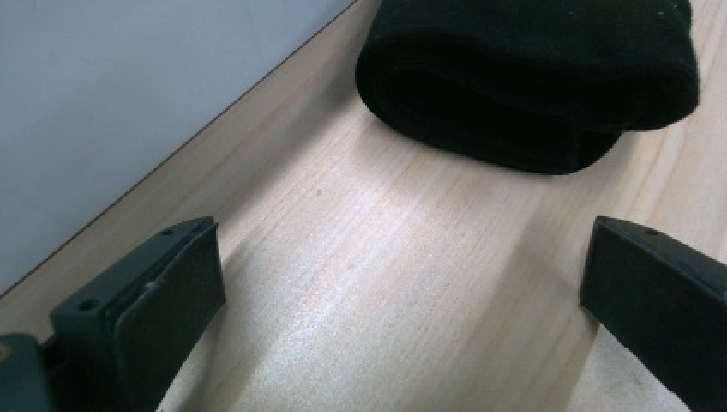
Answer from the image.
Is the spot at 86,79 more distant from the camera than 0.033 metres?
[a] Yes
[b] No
a
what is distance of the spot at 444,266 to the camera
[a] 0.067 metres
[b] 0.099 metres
b
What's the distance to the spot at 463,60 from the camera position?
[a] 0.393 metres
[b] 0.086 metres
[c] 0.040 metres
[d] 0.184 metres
b
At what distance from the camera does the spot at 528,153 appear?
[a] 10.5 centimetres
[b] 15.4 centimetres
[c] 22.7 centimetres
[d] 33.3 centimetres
a
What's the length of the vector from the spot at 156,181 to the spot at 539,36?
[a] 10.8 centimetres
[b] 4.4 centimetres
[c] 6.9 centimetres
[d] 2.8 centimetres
a
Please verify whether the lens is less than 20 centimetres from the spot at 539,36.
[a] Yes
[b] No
a
